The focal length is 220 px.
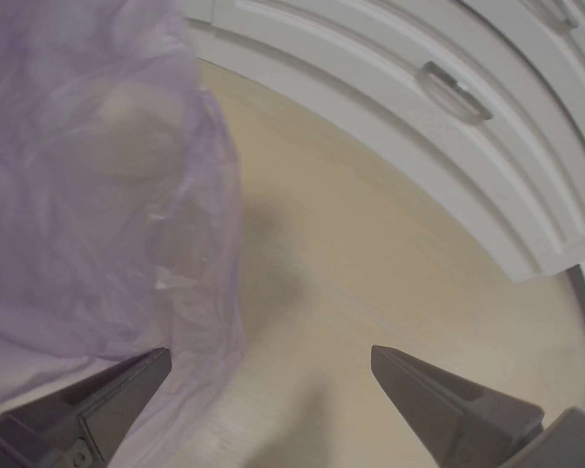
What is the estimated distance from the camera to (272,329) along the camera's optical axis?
0.195 metres

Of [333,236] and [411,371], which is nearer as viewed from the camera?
[411,371]

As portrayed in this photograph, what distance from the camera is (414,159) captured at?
1.097ft

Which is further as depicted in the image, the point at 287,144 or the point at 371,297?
the point at 287,144

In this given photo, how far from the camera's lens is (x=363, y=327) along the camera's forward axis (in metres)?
0.223

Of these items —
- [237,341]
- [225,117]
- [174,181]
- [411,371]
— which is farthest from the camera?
[225,117]

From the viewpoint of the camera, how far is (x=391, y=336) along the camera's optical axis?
229mm

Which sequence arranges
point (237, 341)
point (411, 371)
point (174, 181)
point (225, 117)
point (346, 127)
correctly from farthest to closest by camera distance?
point (346, 127)
point (225, 117)
point (174, 181)
point (237, 341)
point (411, 371)

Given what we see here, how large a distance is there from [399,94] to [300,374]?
1.210ft

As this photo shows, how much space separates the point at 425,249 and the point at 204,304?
0.309 m

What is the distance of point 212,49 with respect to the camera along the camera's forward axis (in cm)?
33.2

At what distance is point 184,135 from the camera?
9.90 inches

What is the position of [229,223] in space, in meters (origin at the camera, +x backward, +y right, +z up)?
(-0.223, -0.065, 0.012)

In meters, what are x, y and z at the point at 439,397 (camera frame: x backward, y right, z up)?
(-0.048, 0.045, -0.047)

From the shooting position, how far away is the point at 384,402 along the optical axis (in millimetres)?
192

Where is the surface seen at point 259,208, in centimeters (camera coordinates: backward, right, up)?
(-24.9, -3.7, 2.9)

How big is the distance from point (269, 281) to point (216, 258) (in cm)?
5.7

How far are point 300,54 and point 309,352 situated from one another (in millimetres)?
401

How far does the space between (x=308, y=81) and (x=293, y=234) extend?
26.3cm

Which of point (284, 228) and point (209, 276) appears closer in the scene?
point (209, 276)

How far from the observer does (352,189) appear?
1.017 feet

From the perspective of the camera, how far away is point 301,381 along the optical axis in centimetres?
18.1

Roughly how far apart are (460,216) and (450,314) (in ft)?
0.619
